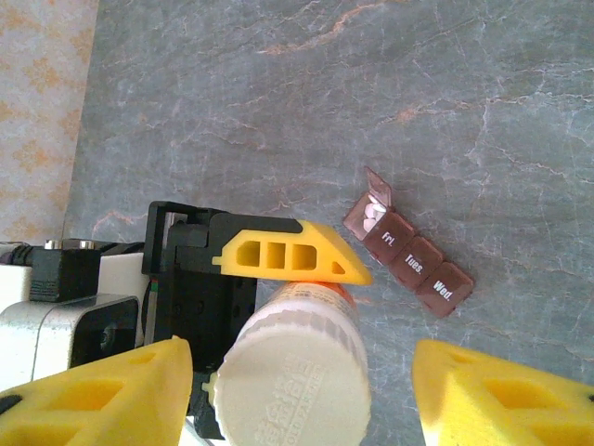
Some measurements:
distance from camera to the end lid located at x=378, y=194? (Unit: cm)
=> The camera is 29 centimeters from the end lid located at x=378, y=194.
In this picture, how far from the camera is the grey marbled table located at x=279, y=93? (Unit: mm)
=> Roughly 379 millimeters from the viewpoint.
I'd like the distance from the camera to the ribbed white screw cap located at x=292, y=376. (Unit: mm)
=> 89 millimeters.
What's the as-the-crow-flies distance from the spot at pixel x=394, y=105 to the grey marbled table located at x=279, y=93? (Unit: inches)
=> They're about 5 inches apart.
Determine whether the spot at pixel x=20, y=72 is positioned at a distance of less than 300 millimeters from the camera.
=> No.
